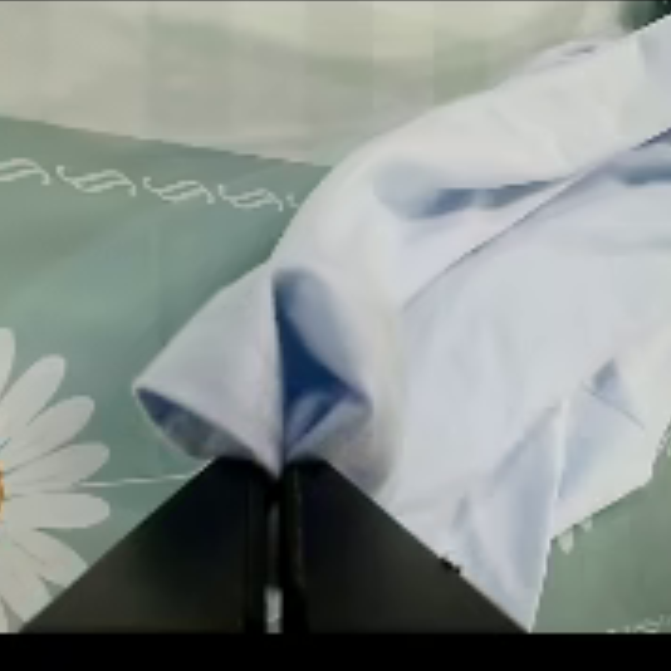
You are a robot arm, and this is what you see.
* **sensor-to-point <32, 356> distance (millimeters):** 322
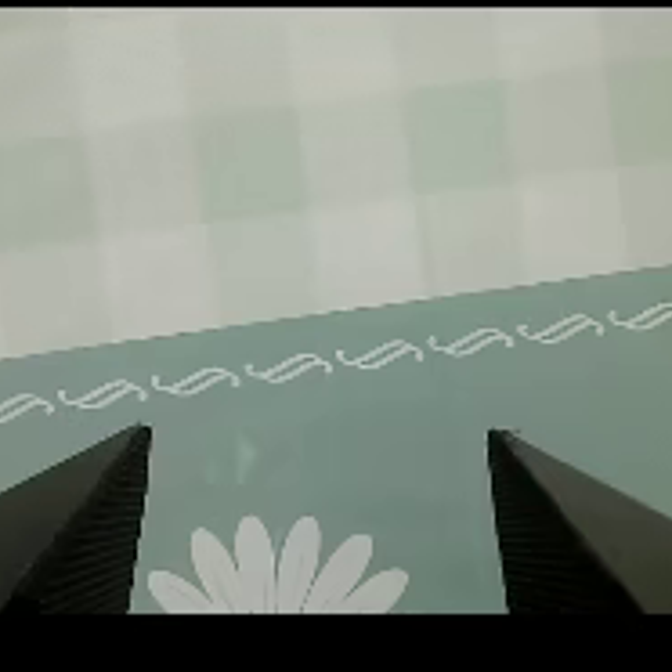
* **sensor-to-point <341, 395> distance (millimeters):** 328
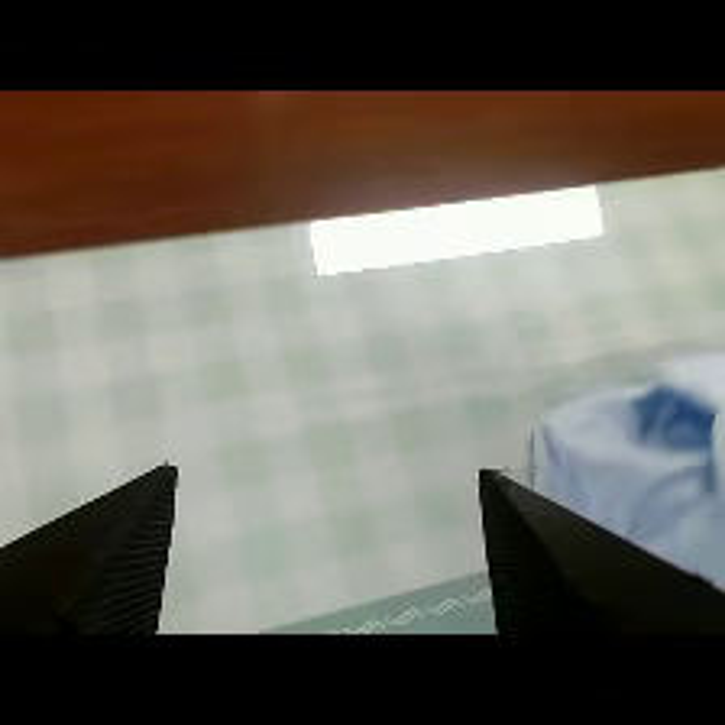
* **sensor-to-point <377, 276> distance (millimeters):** 763
